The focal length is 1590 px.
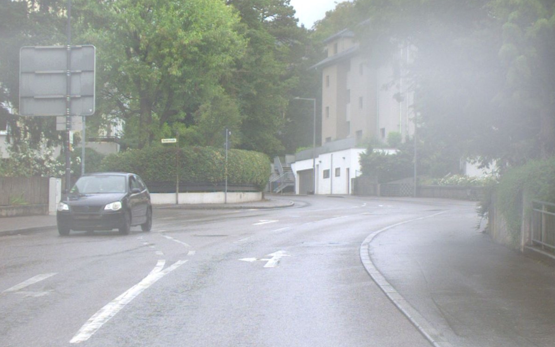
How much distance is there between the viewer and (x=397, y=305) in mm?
17914

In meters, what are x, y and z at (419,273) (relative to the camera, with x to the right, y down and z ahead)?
(1.94, 1.36, 21.87)

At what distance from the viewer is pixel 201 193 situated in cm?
6635

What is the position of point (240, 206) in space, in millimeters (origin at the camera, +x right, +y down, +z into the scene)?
(-1521, 1336, 64876)

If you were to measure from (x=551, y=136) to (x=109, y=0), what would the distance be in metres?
39.9

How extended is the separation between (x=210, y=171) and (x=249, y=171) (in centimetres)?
454

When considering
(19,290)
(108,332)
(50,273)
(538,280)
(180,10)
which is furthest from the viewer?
(180,10)

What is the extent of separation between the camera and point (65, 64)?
48.5 m

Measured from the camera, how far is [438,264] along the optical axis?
23993 millimetres

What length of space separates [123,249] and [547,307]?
13517mm

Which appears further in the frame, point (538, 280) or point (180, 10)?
point (180, 10)

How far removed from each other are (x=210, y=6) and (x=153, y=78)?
393cm

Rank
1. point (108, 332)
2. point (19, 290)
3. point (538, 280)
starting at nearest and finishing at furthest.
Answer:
point (108, 332)
point (19, 290)
point (538, 280)

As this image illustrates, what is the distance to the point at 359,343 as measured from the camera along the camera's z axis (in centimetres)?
1396

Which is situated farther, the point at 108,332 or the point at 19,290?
the point at 19,290

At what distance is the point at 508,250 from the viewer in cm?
2794

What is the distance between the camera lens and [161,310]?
16.6 metres

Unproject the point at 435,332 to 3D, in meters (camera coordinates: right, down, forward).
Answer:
(1.41, 1.42, 14.30)

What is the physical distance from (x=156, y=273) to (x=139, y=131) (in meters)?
48.5

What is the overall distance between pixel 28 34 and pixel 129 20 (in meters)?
14.1

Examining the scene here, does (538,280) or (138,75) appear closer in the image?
(538,280)

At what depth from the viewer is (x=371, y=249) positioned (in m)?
29.0

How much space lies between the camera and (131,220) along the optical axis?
36483 millimetres
